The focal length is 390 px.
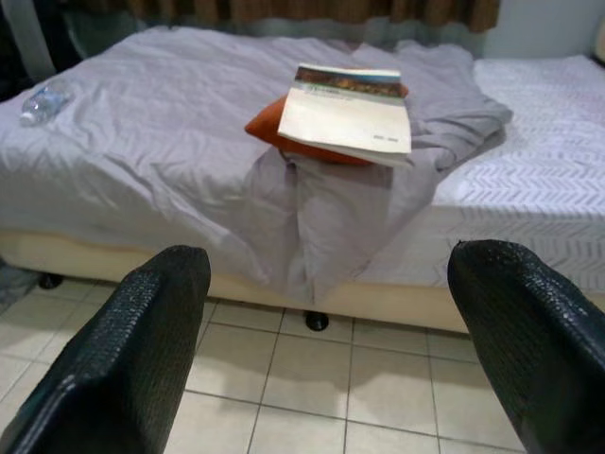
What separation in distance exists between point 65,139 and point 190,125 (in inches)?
9.90

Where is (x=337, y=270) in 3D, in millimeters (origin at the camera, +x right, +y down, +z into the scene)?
(58, 82, 693)

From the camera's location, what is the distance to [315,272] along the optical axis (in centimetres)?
68.9

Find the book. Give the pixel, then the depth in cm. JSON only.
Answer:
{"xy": [348, 113], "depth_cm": 60.0}

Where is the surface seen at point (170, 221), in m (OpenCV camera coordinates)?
(-0.259, -0.005, 0.738)

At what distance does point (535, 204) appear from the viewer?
2.155ft

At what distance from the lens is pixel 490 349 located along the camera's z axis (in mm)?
82

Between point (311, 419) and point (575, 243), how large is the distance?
24.01 inches

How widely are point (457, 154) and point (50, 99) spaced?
892 millimetres

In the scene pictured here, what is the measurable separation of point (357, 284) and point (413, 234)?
0.17m

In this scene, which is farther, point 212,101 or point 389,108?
point 212,101

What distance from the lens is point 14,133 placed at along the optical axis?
792 mm

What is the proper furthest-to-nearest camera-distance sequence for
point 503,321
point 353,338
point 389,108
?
point 353,338 > point 389,108 > point 503,321

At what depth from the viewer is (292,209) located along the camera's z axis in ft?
2.27

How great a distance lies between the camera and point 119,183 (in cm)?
73.1

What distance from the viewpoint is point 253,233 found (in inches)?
28.78

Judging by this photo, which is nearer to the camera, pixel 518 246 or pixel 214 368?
pixel 518 246

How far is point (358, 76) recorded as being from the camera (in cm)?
71.5
